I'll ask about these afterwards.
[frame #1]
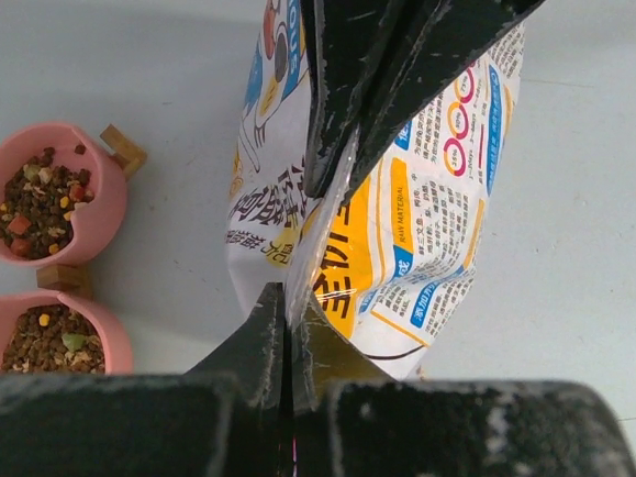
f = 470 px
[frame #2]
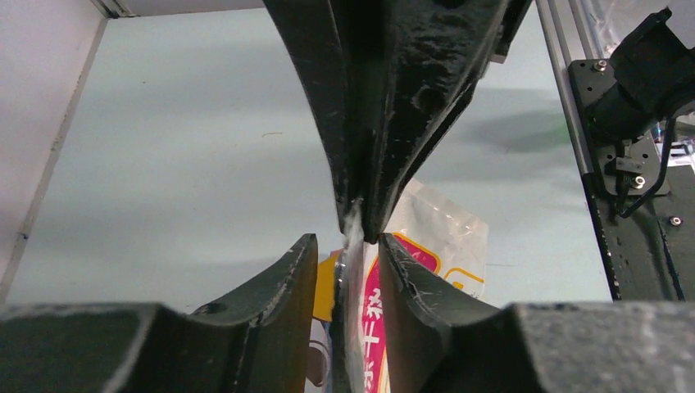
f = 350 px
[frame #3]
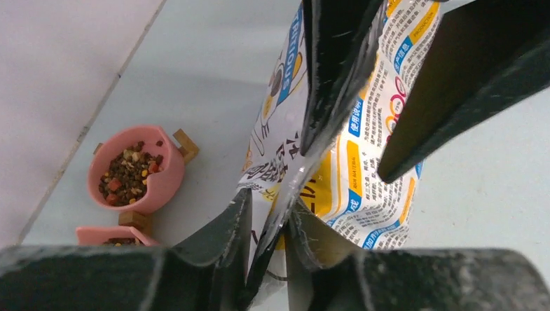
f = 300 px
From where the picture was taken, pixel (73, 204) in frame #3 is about 46.6 centimetres away.
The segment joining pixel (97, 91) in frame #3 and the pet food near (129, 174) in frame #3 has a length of 25.3 centimetres.
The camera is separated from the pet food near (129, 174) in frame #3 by 41.7 centimetres.
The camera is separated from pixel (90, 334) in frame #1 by 37.6 centimetres.
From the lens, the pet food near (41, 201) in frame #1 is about 39.9 centimetres away.
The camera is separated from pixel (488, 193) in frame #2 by 42.9 centimetres.
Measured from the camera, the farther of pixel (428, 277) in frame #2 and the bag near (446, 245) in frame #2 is the bag near (446, 245) in frame #2.
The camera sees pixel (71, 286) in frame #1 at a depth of 39.9 centimetres.
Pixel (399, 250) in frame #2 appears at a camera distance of 11.8 centimetres.
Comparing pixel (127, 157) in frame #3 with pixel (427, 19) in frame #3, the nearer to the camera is pixel (427, 19) in frame #3.
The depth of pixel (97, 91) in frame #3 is 57.0 centimetres.
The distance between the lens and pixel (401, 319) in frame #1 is 22.0 centimetres.
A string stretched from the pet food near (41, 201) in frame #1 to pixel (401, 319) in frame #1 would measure 34.0 centimetres.
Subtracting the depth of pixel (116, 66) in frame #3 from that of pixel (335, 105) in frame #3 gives -49.4 centimetres.
